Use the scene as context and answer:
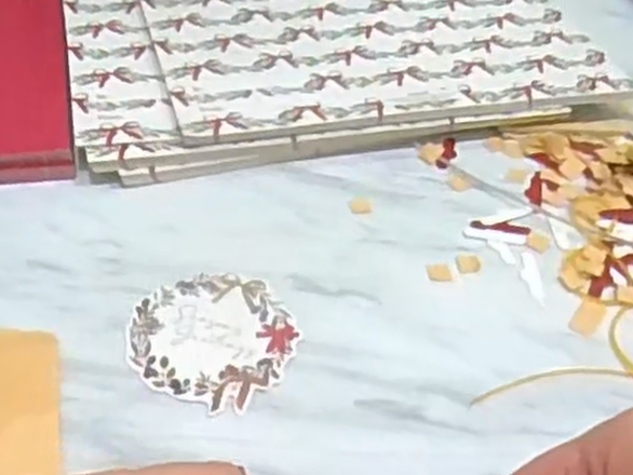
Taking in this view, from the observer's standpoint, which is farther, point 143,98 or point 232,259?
point 143,98

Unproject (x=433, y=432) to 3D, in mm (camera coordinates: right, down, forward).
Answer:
(45, 75, 321)

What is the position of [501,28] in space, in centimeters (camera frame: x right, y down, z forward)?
(11.3, -12.8, 51.8)

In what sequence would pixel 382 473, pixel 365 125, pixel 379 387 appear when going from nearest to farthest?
pixel 382 473 → pixel 379 387 → pixel 365 125

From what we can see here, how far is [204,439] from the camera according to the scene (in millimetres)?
308

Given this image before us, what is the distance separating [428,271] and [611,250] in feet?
0.294

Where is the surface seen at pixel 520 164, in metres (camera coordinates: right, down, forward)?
(0.108, -0.039, 0.450)

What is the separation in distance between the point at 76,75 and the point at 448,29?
8.64 inches

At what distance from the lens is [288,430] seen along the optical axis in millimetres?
314

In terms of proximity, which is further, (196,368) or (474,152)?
(474,152)

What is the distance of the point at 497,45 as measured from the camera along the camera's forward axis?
0.500 meters

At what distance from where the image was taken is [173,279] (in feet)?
1.211

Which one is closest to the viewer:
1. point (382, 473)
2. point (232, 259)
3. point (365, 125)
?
point (382, 473)

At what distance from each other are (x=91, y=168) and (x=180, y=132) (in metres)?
0.047

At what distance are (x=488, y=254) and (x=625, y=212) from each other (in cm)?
7.8

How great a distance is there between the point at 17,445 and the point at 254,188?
0.561ft

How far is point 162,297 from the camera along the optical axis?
0.361 meters

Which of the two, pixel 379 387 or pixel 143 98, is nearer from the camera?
pixel 379 387

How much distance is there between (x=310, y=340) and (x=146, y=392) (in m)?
0.070

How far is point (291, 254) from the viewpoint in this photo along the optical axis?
1.270 ft

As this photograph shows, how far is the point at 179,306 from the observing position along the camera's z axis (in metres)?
0.357

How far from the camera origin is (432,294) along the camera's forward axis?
1.229 ft

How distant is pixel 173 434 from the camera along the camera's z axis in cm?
30.9
